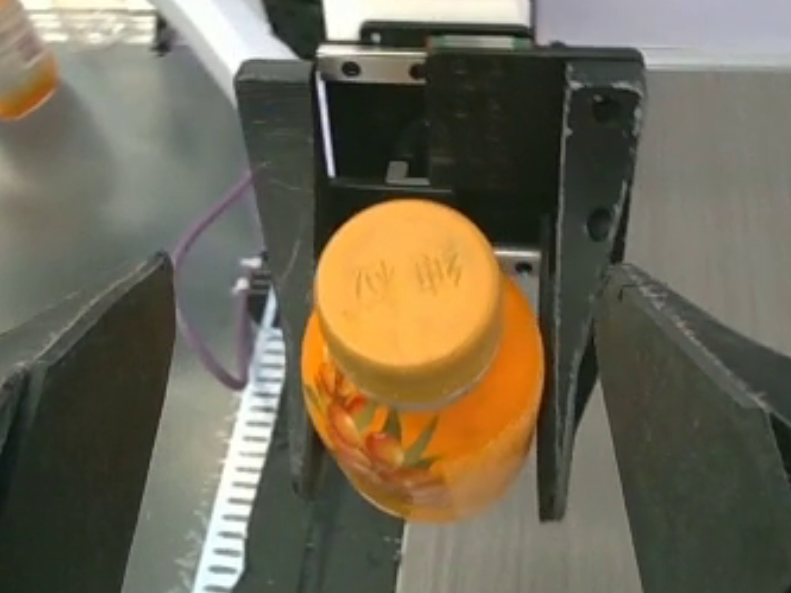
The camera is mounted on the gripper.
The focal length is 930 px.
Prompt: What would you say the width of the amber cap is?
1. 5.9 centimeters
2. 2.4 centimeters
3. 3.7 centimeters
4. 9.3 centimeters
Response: 3

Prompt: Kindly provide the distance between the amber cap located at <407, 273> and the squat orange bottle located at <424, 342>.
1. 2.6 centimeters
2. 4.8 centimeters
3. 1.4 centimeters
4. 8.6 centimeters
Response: 3

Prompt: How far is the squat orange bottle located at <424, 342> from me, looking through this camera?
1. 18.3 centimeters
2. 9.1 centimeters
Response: 1

